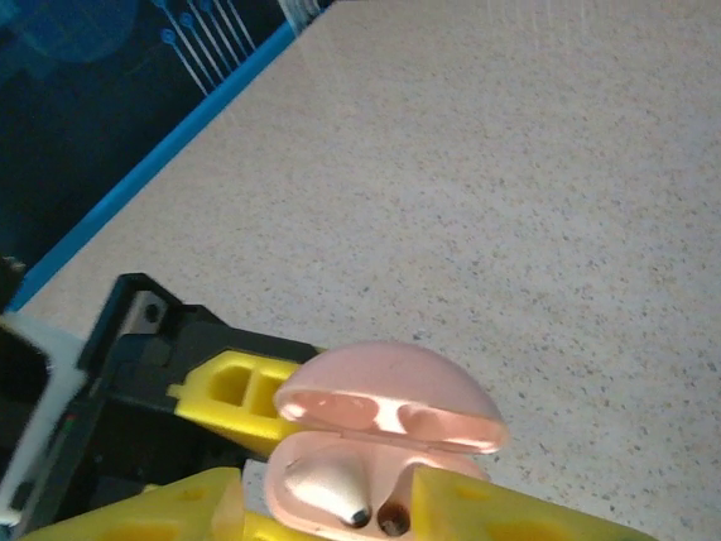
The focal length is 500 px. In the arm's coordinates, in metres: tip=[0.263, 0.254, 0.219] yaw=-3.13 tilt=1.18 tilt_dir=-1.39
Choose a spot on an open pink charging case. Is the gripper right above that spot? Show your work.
Open pink charging case: at (384, 416)
Spot straight below the gripper: (337, 501)
Offset right in the image ≈ 0.011 m
Offset up in the image ≈ 0.015 m
Image right, in the arm's axes = (cos(yaw), sin(yaw)) = (cos(-3.13), sin(-3.13)) = (-1.000, -0.012)
Image up, in the arm's axes = (-sin(yaw), cos(yaw)) = (0.012, -1.000)
Move = offset right × image right + offset up × image up = 0.011 × (-1.000, -0.012) + 0.015 × (0.012, -1.000) = (-0.011, -0.015) m
Goal = tip + move = (0.263, 0.254) + (-0.011, -0.015) = (0.252, 0.239) m
Length of the move = √((-0.011)² + (-0.015)²) = 0.019 m
Lined up (within 0.02 m)? 0.019 < 0.02, so yes
